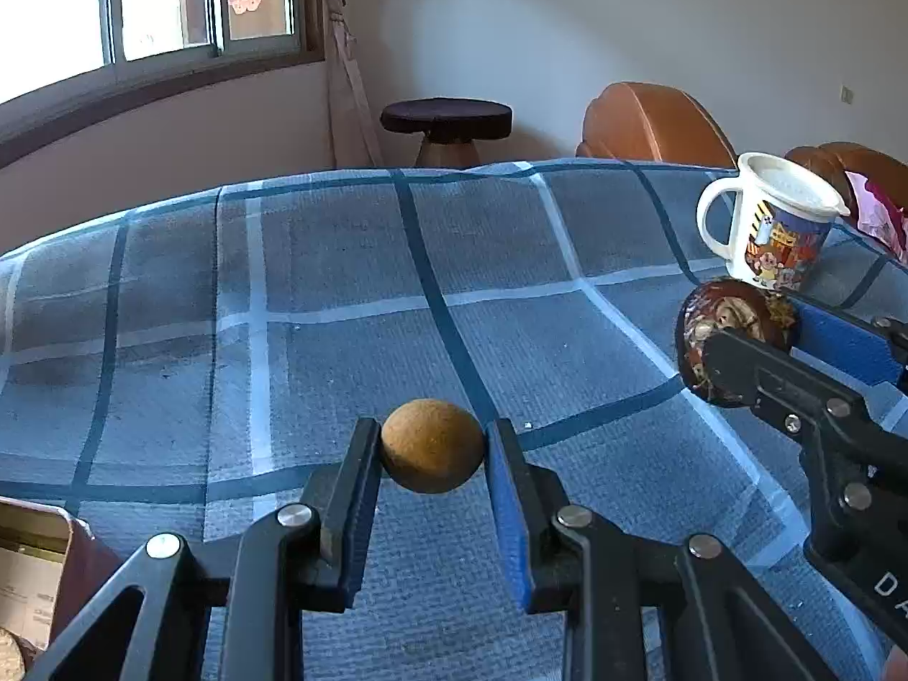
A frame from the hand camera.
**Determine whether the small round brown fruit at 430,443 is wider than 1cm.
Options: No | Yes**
Yes

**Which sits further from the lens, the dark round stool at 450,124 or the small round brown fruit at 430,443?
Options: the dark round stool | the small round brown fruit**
the dark round stool

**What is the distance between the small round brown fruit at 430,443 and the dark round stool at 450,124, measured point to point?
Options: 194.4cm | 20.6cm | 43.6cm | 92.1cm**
194.4cm

